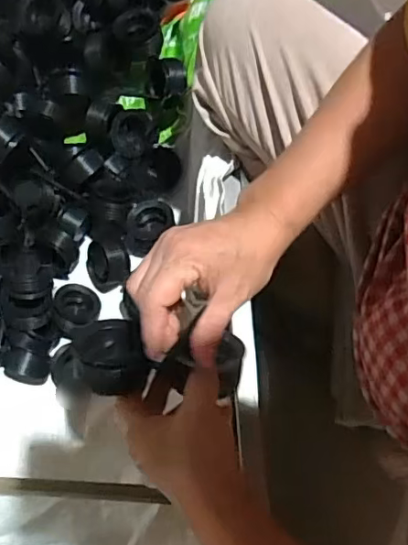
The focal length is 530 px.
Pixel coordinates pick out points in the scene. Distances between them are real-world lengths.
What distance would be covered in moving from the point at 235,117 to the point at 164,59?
0.701 ft

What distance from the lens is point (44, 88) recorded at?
2.275 ft

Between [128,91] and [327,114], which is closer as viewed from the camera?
[327,114]

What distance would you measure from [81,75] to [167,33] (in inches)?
4.77

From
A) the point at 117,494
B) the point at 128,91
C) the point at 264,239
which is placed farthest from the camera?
the point at 128,91

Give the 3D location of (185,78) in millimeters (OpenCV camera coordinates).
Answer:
(-26, -237, 679)

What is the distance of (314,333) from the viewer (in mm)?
798

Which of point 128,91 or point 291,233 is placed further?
point 128,91

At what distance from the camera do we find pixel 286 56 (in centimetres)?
48.6

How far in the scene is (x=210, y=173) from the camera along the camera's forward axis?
0.571m

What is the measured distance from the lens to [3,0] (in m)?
0.710

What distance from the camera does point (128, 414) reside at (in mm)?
349

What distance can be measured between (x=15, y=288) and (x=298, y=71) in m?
0.376

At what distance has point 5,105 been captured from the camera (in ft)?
2.197

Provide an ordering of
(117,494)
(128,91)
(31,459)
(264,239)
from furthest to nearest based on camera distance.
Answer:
(128,91) > (31,459) > (117,494) > (264,239)

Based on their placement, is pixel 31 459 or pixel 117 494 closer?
pixel 117 494

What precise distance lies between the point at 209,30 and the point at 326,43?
103 millimetres

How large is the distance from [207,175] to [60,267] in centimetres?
23.4

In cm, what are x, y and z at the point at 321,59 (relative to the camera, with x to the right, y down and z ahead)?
(10.0, -18.2, 48.7)

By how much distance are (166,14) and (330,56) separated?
0.288m

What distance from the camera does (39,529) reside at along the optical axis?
1.607 feet

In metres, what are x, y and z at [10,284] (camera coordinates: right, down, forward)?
(-0.226, 0.016, 0.600)

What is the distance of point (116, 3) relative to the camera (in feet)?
2.164
